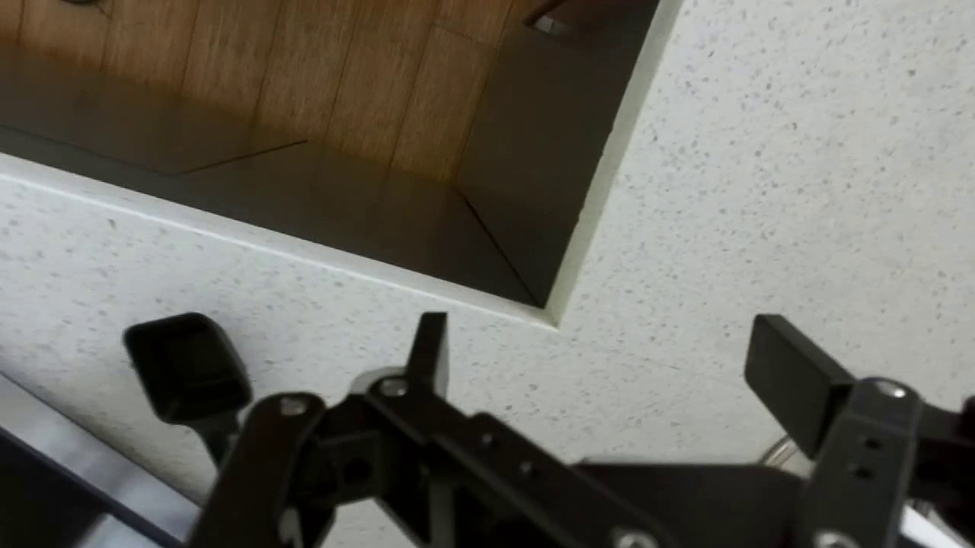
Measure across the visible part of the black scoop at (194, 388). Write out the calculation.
True size ≈ 4.7 cm
Edges: (152, 408), (244, 365)
Size in the image = sqrt((244 - 152)^2 + (408 - 365)^2) = 102 px
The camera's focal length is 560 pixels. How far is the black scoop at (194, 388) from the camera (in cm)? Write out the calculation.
Distance from the camera = focal length * true size / size in the image = 560 * 4.7 / 102 = 25.8 cm
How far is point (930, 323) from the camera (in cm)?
33.7
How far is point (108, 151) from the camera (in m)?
0.442
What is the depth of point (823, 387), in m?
0.126
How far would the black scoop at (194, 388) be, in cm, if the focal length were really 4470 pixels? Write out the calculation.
Distance from the camera = focal length * true size / size in the image = 4470 * 4.7 / 102 = 206.0 cm
